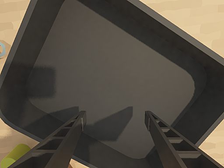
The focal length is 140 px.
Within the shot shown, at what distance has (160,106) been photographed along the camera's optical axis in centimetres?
19.4

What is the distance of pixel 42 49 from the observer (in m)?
0.179

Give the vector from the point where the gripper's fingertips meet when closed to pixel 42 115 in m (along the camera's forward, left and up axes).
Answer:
(0.031, 0.097, -0.006)

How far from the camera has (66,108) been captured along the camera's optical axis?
198 mm

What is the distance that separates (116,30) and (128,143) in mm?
159

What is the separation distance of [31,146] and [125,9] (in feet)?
0.767

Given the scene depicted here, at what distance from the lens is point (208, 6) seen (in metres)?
0.166

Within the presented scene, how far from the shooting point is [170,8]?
0.167 m

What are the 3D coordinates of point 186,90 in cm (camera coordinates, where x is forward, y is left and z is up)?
(18.8, -9.8, -0.9)

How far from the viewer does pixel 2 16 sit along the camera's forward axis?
6.84 inches

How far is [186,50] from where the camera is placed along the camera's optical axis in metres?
0.161

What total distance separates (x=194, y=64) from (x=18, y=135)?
269 mm

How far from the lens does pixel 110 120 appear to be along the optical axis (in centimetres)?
20.1

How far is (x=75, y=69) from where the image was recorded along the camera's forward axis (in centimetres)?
18.4

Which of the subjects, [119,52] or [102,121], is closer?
[119,52]

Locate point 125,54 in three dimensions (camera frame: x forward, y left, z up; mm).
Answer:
(179, -17, 37)

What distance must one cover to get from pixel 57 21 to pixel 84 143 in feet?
0.520

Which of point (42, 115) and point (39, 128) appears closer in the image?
point (39, 128)

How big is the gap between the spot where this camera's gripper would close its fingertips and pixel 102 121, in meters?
0.048

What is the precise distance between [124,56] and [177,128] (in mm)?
121

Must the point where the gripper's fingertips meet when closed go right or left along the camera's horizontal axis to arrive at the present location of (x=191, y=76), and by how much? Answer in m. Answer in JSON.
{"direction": "right", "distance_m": 0.099}

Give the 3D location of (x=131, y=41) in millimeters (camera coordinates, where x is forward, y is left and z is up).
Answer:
(175, -24, 52)

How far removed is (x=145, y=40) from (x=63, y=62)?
0.107 meters
